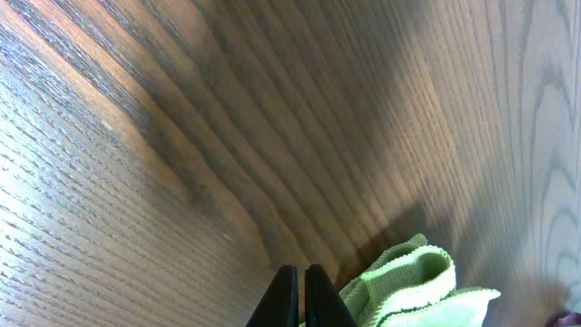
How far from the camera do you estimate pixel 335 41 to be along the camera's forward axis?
15.0 cm

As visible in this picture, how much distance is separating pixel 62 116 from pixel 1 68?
0.064 feet

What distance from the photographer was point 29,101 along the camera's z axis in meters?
0.102

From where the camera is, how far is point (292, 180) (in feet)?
0.537

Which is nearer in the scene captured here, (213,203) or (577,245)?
(213,203)

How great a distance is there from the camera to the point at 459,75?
20.3 cm

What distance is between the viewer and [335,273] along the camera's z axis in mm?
205

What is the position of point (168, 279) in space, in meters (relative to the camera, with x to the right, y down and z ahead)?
(-0.054, 0.052, 0.147)

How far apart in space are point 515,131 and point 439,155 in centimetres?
9.6

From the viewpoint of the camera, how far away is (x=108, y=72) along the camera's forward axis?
11.0 cm

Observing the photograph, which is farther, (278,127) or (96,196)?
(278,127)

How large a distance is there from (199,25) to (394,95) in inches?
4.32

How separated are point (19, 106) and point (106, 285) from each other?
75 millimetres

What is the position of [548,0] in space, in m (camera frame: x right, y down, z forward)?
(0.183, -0.116, 0.228)

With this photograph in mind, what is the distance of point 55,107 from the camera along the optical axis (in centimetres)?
10.6

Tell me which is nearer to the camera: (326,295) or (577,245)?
(326,295)

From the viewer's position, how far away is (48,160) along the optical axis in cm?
10.9

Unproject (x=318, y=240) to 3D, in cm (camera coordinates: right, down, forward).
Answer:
(1.6, 4.4, 18.7)

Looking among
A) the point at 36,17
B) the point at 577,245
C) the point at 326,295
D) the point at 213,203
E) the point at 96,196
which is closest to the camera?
the point at 326,295

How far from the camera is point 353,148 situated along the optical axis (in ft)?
0.584

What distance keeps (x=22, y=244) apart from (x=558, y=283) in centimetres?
63.3

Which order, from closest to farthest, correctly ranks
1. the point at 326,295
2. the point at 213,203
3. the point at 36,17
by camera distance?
1. the point at 326,295
2. the point at 36,17
3. the point at 213,203

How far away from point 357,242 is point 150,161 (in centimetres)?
13.4
